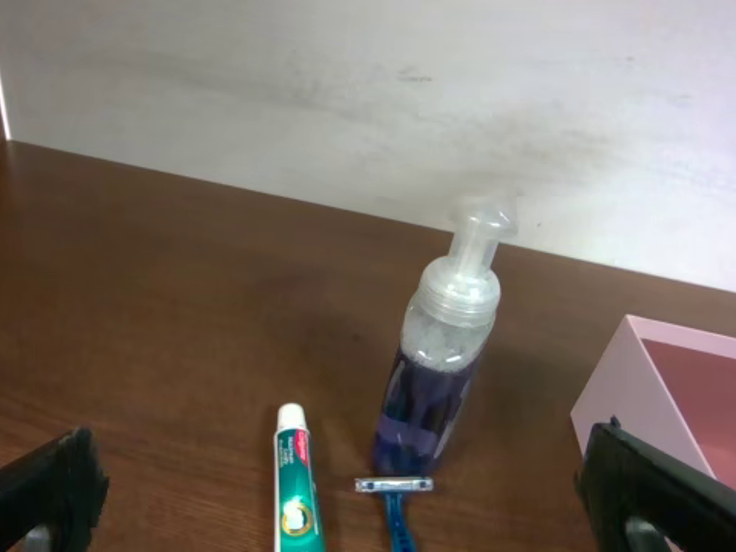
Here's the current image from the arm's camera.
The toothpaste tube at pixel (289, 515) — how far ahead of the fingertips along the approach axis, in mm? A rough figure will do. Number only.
101
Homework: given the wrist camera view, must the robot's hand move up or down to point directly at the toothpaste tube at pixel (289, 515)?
down
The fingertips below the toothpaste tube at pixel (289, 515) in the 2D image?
no
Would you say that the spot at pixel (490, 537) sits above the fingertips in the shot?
no
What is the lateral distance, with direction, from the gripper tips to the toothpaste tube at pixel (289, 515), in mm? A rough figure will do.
left by 28
